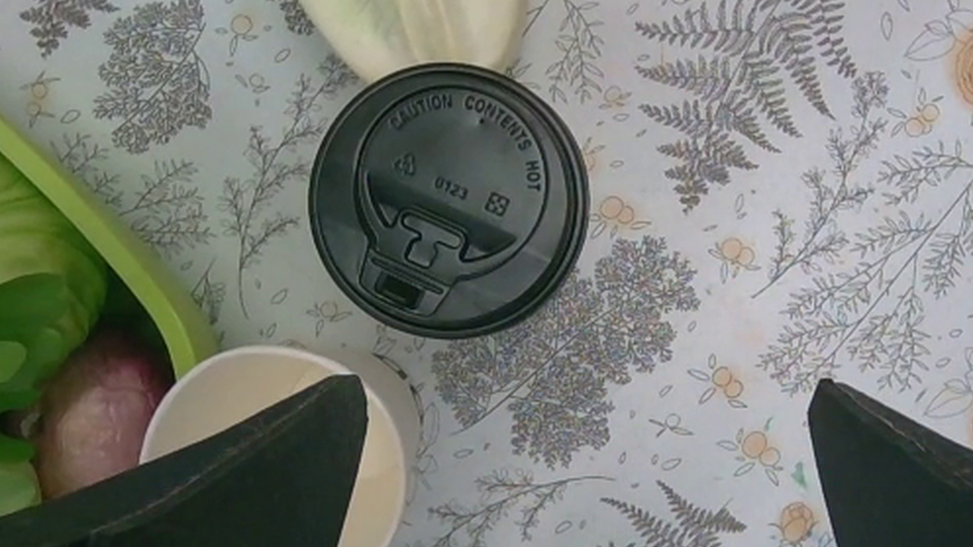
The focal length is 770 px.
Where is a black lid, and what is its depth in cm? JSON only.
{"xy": [450, 179], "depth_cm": 24.1}
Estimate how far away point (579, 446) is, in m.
0.37
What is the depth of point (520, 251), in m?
0.24
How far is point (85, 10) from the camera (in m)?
0.34
